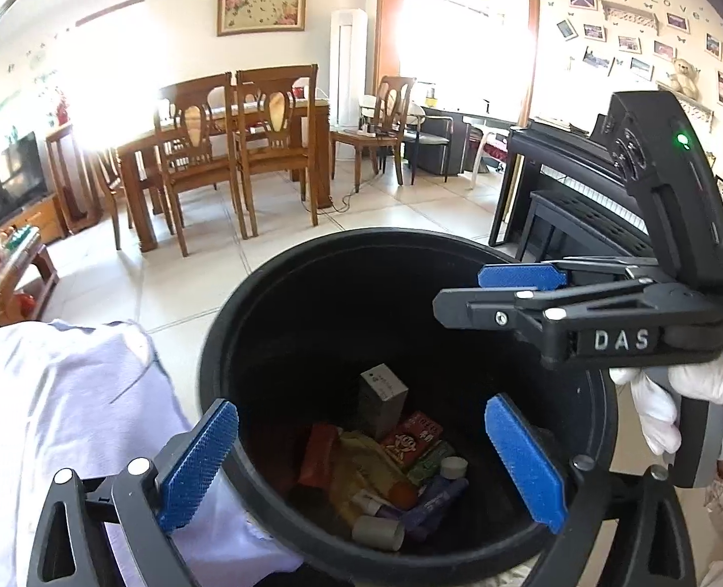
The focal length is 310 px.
How far back from the lens is the red packet at pixel x=413, y=440 (centimetres)? Digits only.
39.2
Looking at this photo, what's the depth of the small grey box at pixel x=383, y=400 (centimetres)? Digits only.
34.6
The orange at pixel x=402, y=494 and the spot at x=586, y=427: distance (centimetres)? Digits only.
27.1
